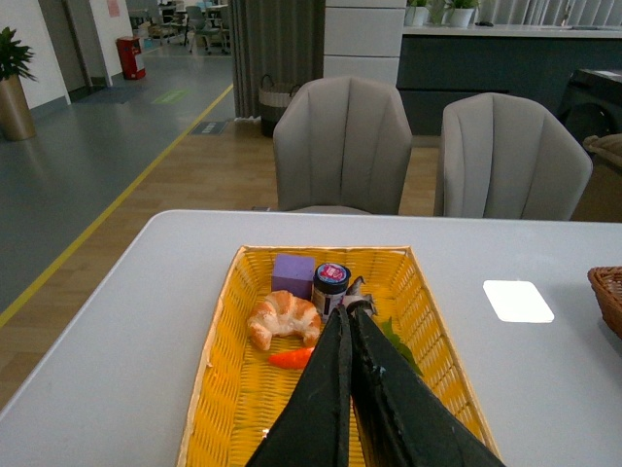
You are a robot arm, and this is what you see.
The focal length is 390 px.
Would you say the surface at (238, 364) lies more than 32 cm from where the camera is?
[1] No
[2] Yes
2
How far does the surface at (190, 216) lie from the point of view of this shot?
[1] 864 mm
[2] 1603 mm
1
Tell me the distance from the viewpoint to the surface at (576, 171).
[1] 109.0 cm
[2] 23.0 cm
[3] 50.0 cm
1
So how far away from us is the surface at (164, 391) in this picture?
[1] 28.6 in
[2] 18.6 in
2
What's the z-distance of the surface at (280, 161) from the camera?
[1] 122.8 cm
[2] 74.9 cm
1
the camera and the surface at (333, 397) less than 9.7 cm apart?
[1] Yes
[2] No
1
